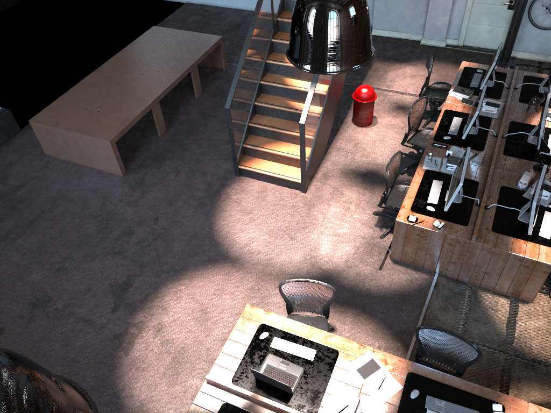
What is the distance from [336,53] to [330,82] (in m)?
5.04

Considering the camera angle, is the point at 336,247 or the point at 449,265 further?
the point at 336,247

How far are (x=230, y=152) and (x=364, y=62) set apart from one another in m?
5.85

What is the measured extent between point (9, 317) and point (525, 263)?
20.4 ft

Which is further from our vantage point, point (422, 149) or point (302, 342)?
point (422, 149)

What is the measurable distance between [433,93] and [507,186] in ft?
8.83

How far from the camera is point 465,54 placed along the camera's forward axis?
32.4 ft

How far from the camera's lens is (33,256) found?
6.67m

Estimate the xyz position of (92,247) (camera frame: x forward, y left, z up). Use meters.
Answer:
(6.73, 2.58, -0.57)

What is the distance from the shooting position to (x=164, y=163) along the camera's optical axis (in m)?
7.97

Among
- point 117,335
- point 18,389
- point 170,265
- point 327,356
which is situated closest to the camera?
point 18,389

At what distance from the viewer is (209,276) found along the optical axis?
6.25 metres

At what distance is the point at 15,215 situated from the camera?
7.28m

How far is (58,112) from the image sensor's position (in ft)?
25.9

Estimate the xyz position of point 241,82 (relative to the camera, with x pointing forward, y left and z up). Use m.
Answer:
(6.93, 0.49, 1.81)

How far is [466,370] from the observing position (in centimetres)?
516

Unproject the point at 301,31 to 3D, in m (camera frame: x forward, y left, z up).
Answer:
(2.24, -0.12, 0.82)

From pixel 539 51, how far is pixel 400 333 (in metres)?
7.14

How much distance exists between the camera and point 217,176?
25.1 ft

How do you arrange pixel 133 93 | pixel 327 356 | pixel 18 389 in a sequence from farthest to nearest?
pixel 133 93 > pixel 327 356 > pixel 18 389

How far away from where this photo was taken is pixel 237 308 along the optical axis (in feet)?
19.3

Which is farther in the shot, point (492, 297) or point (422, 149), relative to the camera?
point (422, 149)

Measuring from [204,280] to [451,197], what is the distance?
3221 mm
